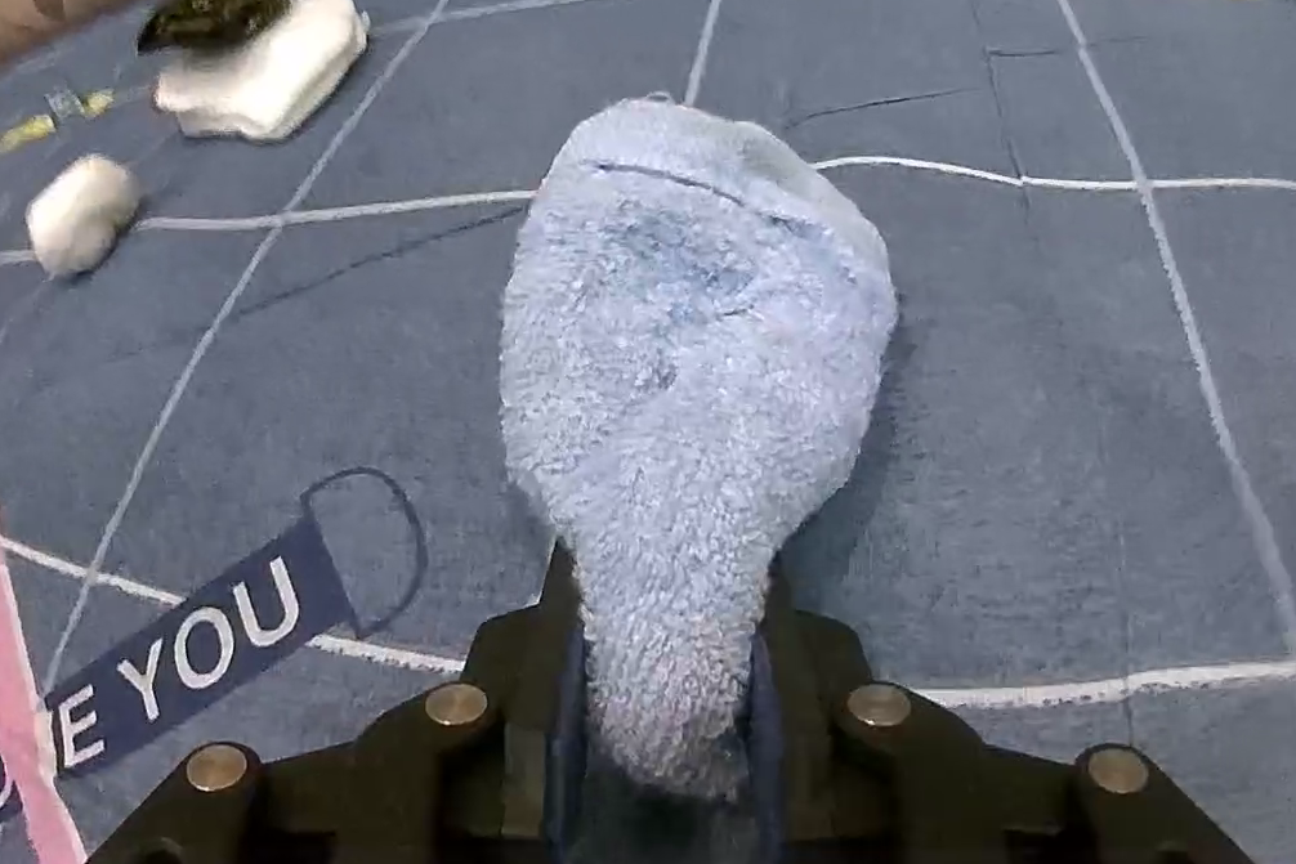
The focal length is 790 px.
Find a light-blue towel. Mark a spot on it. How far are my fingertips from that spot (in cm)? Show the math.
Where the fingertips would meet: pixel (675, 572), depth ≈ 12.9 cm
Light-blue towel: pixel (697, 312), depth ≈ 11.5 cm
Ahead = object depth - fingertip depth = 11.5 - 12.9 = -1.4 cm
Right of the fingertips ≈ 0.3 cm
Down from the fingertips ≈ -4.3 cm
Total distance = √(ahead² + right² + down²) = √((-1.4)² + 0.3² + (-4.3)²) = 4.5 cm
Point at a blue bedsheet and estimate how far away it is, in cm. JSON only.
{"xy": [1285, 452], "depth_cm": 11.8}
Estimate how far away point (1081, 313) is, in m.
0.15
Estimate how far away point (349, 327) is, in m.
0.18
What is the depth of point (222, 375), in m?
0.18
